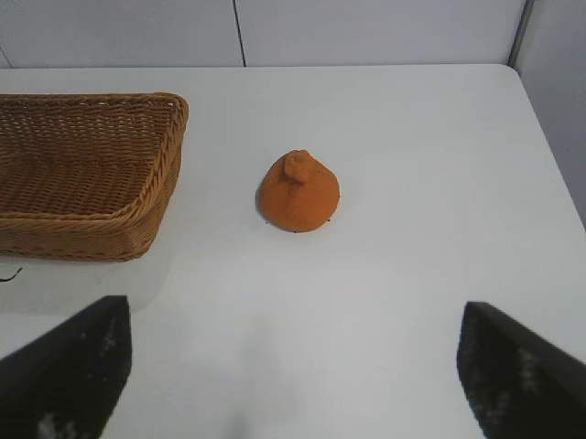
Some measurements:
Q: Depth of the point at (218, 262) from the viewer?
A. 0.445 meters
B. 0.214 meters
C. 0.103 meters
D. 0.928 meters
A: A
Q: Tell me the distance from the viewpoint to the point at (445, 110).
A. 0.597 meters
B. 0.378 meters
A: A
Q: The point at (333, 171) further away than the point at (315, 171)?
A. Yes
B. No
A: A
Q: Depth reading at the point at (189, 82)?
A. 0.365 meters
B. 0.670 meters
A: B
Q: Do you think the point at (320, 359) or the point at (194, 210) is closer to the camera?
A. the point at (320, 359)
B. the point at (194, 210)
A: A
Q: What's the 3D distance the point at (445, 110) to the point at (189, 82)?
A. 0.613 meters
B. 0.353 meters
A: B
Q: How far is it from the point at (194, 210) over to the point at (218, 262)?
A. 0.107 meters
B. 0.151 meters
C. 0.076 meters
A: C
